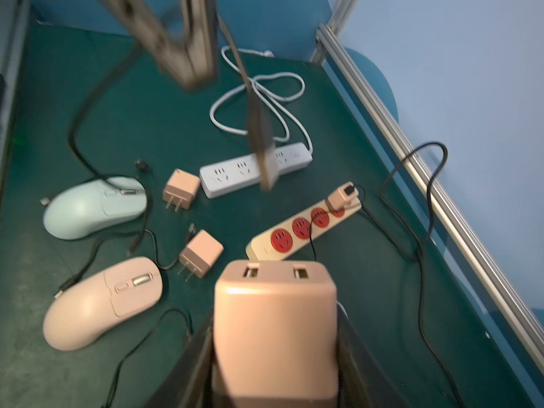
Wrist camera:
Could you estimate how far the green mat @ (378,300) is from the camera? (in millimetres)
about 422 mm
Could you estimate how far the light-blue mouse @ (95,208) is from the camera? (in millimetres)
about 284 mm
Could you estimate how far the pink two-port USB charger @ (276,304) is from the camera? (in millimetres)
about 73 mm
Could you estimate how far pixel (53,22) is from the camera? (in millimetres)
about 449 mm
Could you estimate how far pixel (234,138) is from the camera? (in millimetres)
about 478 mm
Could you estimate how far pixel (227,203) is from the camera? (in millimetres)
about 399 mm
